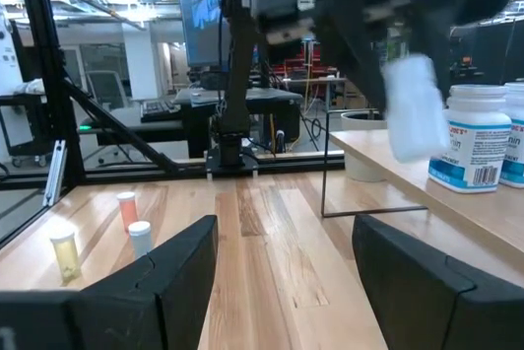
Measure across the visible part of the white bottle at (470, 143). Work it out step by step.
Real size: about 8.4 cm
Opposite edges: (459, 191), (484, 85)
Size in pixels = sqrt((484 - 459)^2 + (191 - 85)^2) = 109 px
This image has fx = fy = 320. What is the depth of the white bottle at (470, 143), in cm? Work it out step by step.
Depth = focal length * real size / size in pixels = 320 * 8.4 / 109 = 24.7 cm
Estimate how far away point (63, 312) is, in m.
0.036
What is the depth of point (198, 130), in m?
1.179
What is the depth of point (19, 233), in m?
0.537
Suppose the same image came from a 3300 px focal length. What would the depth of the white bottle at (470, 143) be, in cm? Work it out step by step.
Depth = focal length * real size / size in pixels = 3300 * 8.4 / 109 = 254.3 cm
